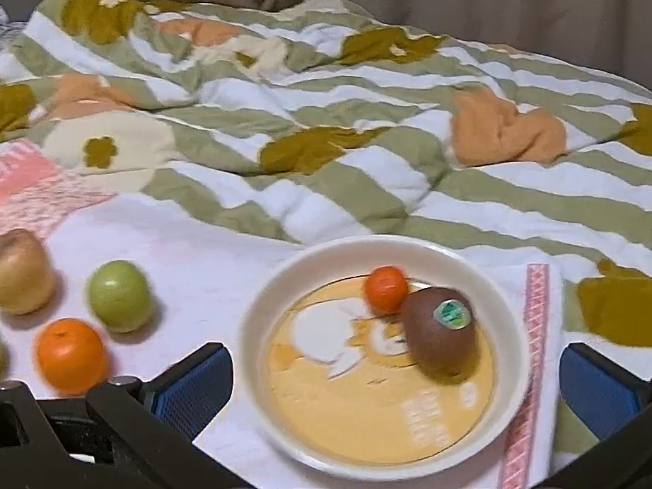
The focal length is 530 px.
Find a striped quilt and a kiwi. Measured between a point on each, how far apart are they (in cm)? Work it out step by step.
Striped quilt: pixel (304, 122), depth ≈ 95.9 cm
Kiwi: pixel (438, 317), depth ≈ 34.6 cm
Gap across the image ≈ 31.6 cm
Depth gap = 95.9 − 34.6 = 61.3 cm
Distance = √(gap across the image² + depth gap²) = √(31.6² + 61.3²) = 69.0 cm
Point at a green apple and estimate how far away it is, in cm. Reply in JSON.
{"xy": [119, 294], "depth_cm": 35.0}
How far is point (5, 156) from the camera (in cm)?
52.3
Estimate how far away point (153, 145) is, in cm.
84.6
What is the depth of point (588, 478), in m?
0.06
